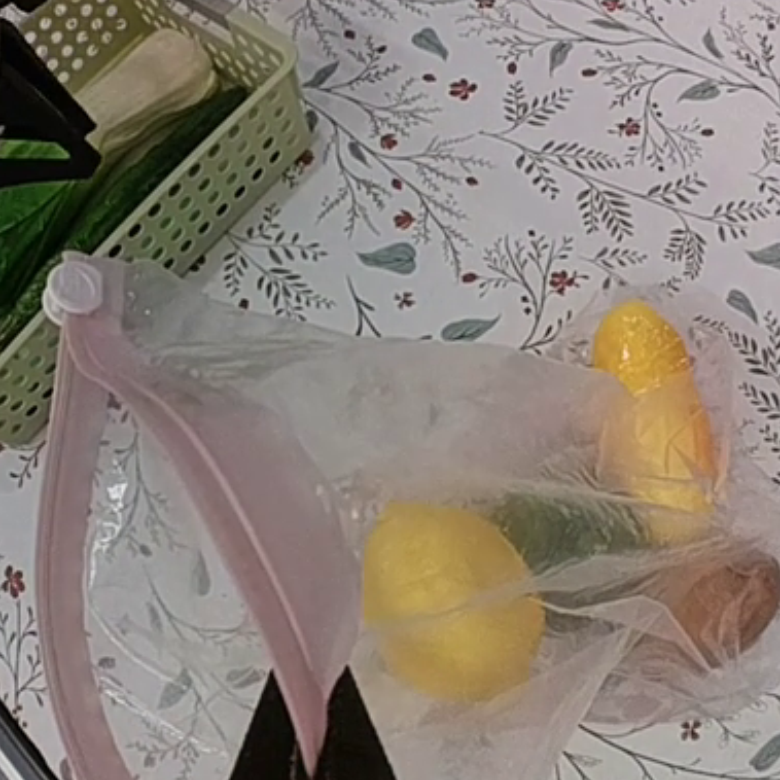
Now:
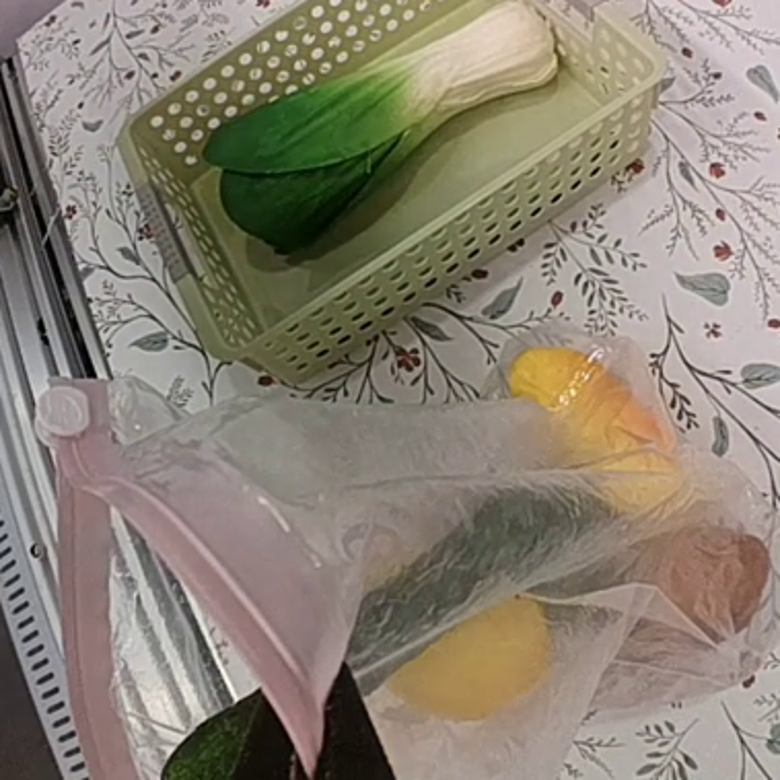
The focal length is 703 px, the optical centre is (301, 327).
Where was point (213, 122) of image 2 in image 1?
out of view
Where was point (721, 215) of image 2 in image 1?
[397, 184]
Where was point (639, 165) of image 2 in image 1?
[308, 156]
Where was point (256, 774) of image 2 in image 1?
on the gripper
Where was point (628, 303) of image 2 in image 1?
[314, 294]
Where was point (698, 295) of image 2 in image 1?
[384, 269]
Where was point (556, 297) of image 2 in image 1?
[243, 305]
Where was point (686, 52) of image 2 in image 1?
[349, 34]
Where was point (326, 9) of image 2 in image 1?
out of view
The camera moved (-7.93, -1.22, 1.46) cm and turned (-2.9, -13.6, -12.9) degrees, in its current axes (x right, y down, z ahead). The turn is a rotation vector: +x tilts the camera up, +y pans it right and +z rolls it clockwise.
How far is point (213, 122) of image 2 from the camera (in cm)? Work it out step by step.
Match in image 1: out of view, so can't triangulate
Depth ~ 48.0 cm
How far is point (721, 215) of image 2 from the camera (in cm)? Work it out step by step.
Match in image 1: (397, 184)
Lens distortion: too large to triangulate
Depth ~ 36.1 cm
